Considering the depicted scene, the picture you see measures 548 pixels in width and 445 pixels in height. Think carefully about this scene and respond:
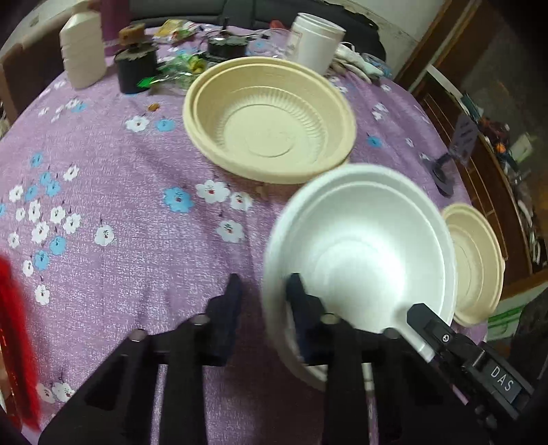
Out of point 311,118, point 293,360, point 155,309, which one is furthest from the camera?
point 311,118

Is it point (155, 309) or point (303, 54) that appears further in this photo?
point (303, 54)

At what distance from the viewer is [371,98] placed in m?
0.30

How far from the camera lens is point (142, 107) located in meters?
0.18

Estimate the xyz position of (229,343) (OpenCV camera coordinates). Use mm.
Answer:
(-14, 47, 73)

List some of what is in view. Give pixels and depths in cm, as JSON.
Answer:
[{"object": "purple cloth", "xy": [137, 223], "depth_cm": 14.1}]

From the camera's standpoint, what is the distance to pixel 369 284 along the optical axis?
0.15 metres

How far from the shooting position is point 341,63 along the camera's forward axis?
0.32 metres

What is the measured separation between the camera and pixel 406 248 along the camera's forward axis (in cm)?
14.3

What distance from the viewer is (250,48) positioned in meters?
0.29

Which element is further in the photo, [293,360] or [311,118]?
[311,118]

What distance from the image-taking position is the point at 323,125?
18.3 centimetres

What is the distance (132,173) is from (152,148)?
3.1cm

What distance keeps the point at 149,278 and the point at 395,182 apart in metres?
0.19

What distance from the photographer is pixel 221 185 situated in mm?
168

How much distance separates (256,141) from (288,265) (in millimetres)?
126

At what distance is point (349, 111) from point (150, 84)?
22.3cm

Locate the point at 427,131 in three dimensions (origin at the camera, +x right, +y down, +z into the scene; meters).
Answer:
(0.352, -0.200, 0.318)
